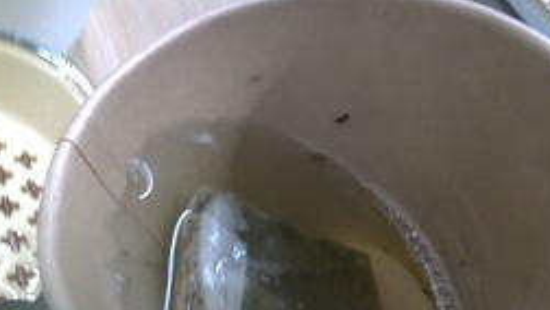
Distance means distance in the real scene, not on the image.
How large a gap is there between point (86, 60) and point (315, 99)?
0.275 meters

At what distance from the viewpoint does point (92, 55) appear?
14.50 inches

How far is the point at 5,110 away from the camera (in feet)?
0.562

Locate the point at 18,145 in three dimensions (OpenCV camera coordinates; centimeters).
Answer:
(-9.3, -0.3, 17.1)

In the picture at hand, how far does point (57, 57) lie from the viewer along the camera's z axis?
6.78 inches

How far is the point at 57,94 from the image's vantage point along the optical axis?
0.558 ft

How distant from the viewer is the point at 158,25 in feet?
1.444

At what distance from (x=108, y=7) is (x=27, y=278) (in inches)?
12.64

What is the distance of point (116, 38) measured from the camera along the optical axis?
1.304 ft

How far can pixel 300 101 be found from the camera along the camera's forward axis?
0.465 feet

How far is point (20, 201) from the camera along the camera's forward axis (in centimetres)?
15.9

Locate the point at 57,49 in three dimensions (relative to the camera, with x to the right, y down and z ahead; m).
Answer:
(-0.138, -0.067, 0.306)

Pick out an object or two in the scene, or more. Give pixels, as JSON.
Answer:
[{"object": "paper cup", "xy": [356, 223]}]
